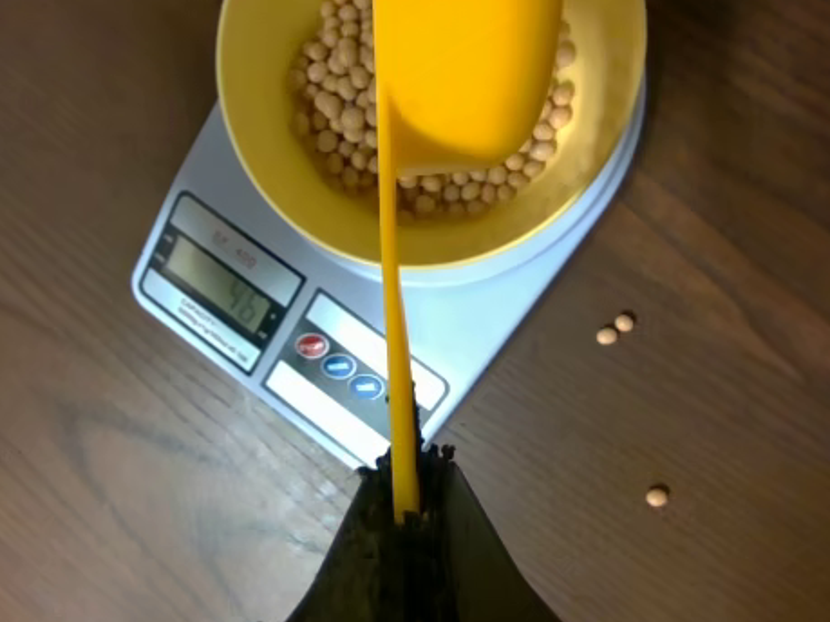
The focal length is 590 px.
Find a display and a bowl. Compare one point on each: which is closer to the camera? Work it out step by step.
Display: at (190, 266), depth ≈ 25.8 cm
Bowl: at (270, 13), depth ≈ 18.3 cm
Depths: 18.3 < 25.8
Answer: bowl
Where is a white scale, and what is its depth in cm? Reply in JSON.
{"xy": [275, 306], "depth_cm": 25.0}
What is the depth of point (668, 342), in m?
0.234
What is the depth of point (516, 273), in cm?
22.1
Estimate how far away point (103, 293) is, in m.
0.291
